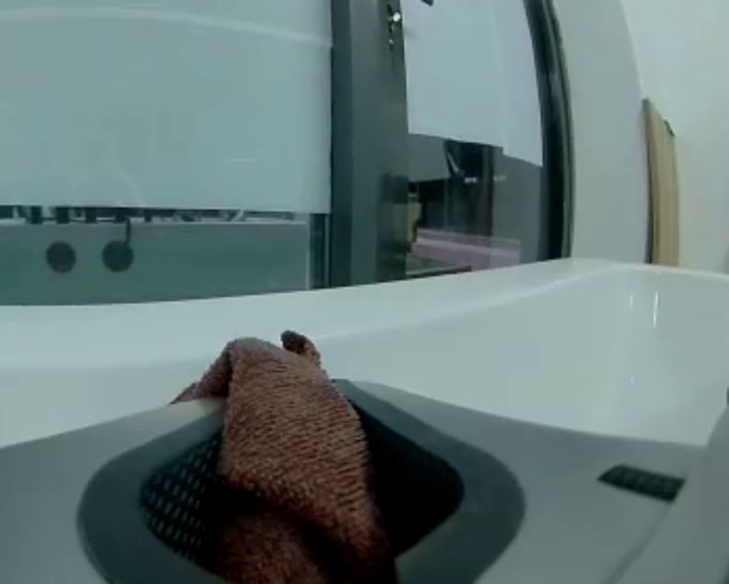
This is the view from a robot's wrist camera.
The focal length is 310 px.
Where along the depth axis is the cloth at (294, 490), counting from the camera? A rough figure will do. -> Around 2 inches
